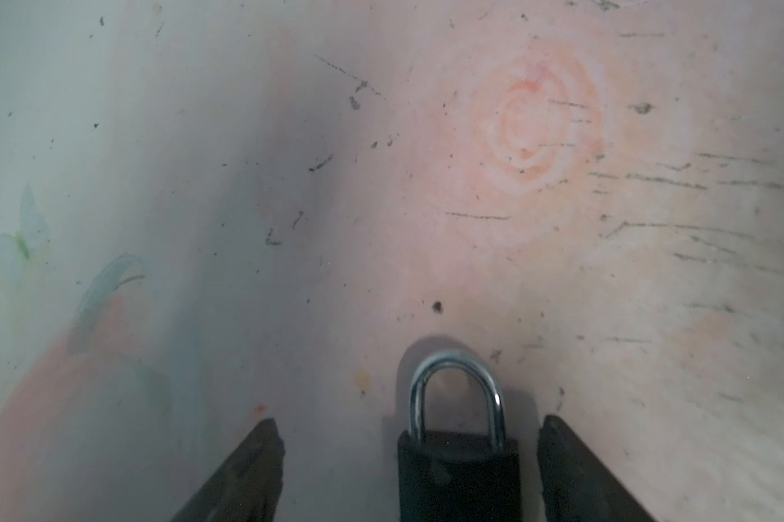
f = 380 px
On the horizontal axis of the image, the gripper is positioned relative to the black padlock @ x=457, y=475 on the left.
In the image, the sideways direction toward the silver shackle @ x=454, y=388 for the gripper is right.
Vertical direction in the photo, the silver shackle @ x=454, y=388 to the black padlock @ x=457, y=475: down.
